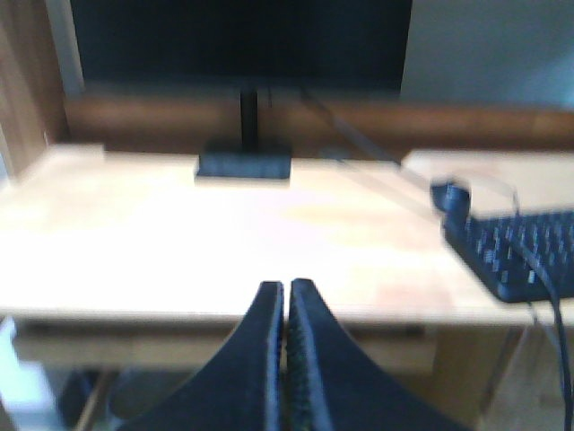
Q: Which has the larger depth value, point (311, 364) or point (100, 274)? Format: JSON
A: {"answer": "point (100, 274)"}
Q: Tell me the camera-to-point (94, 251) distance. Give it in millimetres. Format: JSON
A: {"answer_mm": 602}
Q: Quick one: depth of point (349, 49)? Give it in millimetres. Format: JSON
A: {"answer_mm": 749}
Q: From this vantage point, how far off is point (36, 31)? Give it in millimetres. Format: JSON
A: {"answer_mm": 800}
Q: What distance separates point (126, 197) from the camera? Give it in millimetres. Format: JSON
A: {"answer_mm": 722}
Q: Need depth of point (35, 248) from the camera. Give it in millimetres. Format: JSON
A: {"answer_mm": 605}
